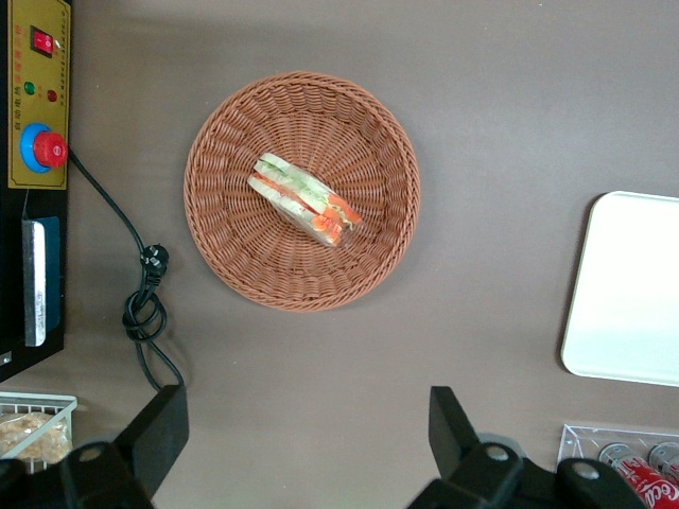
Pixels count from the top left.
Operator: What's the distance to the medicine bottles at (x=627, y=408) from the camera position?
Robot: no medicine bottles in this image
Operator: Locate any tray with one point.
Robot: (x=625, y=287)
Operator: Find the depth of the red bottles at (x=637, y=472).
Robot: 56.5 centimetres
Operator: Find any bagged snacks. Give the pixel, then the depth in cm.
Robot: (x=32, y=427), 58.3 centimetres
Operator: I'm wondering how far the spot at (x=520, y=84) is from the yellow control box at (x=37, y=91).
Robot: 59.5 centimetres
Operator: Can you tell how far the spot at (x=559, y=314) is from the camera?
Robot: 58.6 centimetres
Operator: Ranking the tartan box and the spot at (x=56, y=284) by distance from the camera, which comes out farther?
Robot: tartan box not found
